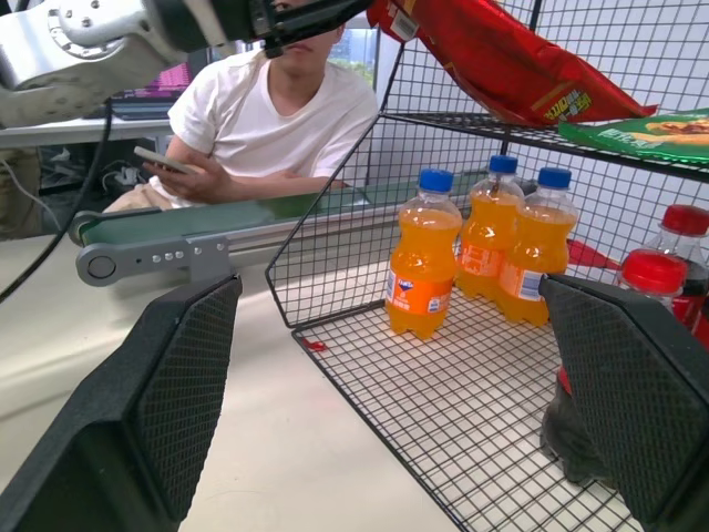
how far away is the white shirt at [274, 114] from the camera in this shot
=> 100.2 cm
Point [566, 329] from the white shirt at [274, 114], distance?
=> 100.2 cm
For point [600, 289] and point [321, 160], which is farther from the camera?
=> point [321, 160]
In this image, which is closer: point [419, 220] or point [493, 323]?
=> point [419, 220]
Can you see whether point [566, 329] or point [369, 419] is farther from the camera?
=> point [369, 419]
How much distance separates the camera from point [433, 299]?
=> 40.0 cm
